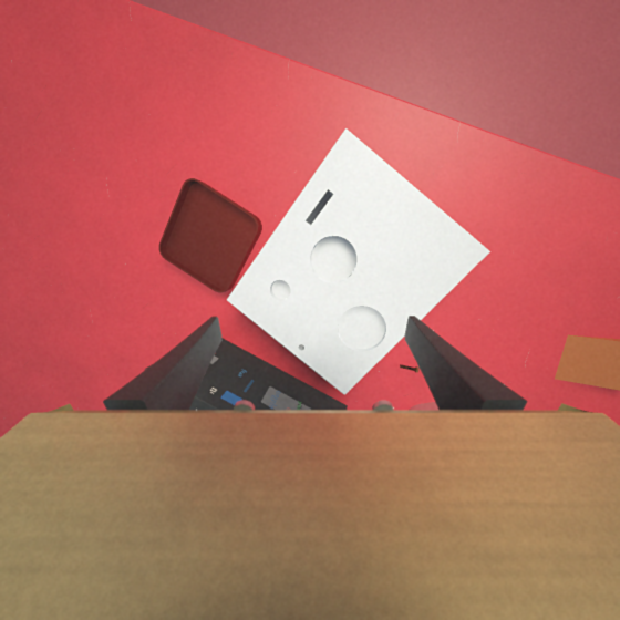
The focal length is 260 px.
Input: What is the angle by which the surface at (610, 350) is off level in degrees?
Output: 13 degrees
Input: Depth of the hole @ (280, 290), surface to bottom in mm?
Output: 8 millimeters
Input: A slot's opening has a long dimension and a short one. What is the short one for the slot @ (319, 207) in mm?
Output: 6 millimeters
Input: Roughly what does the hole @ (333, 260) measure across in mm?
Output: 41 millimeters
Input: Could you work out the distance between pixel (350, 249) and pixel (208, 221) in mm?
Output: 164 millimeters
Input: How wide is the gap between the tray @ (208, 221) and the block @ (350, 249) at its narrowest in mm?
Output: 17 millimeters
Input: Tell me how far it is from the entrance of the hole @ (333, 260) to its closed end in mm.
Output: 10 millimeters
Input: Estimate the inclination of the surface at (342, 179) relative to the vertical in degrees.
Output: 90 degrees
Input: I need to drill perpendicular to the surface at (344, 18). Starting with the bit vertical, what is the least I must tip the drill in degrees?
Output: 0 degrees
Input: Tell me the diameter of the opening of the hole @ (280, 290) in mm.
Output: 20 millimeters
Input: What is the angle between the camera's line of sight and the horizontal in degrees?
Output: 73 degrees
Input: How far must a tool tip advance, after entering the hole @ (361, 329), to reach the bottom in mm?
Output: 6 millimeters
